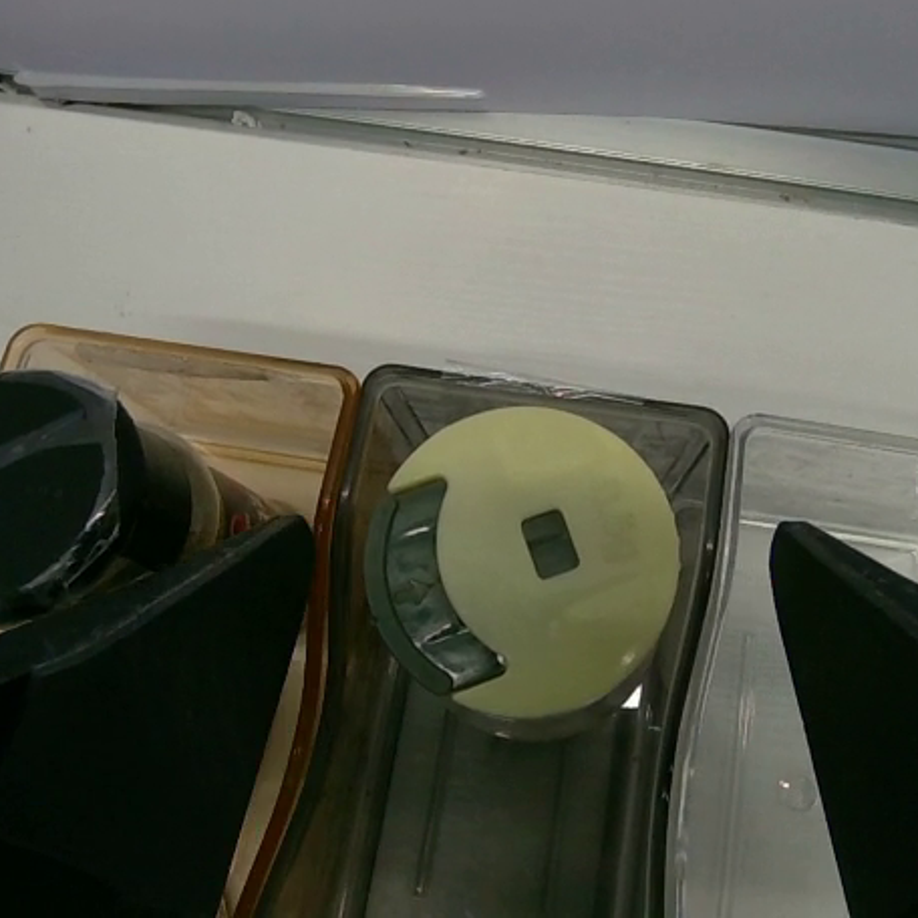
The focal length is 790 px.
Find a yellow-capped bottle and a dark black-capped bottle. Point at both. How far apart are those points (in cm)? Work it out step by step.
Yellow-capped bottle: pixel (524, 568), depth ≈ 11.6 cm
Dark black-capped bottle: pixel (25, 494), depth ≈ 12.0 cm
Offset across the image ≈ 7.8 cm
Depth offset = 12.0 − 11.6 = 0.4 cm
Total distance = √(offset across the image² + depth offset²) = √(7.8² + 0.4²) = 7.8 cm
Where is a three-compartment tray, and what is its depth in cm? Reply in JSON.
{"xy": [347, 435], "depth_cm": 16.8}
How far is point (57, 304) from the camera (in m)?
0.251
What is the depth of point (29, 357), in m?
0.175
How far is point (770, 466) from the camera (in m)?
0.188
